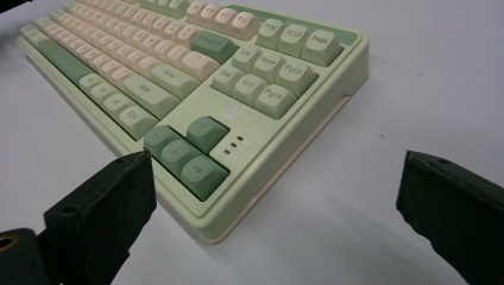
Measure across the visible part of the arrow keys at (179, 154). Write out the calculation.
Real span ≈ 1.6 cm
Edges: (167, 167), (189, 145)
Apparent span = sqrt((189 - 167)^2 + (167 - 145)^2) = 31 px
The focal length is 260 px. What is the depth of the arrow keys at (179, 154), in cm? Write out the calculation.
Depth = focal length * real span / apparent span = 260 * 1.6 / 31 = 13.4 cm
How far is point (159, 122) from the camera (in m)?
0.159
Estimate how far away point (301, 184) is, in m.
0.142
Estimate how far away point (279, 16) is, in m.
0.192
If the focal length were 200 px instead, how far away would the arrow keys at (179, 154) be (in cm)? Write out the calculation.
Depth = focal length * real span / apparent span = 200 * 1.6 / 31 = 10.3 cm
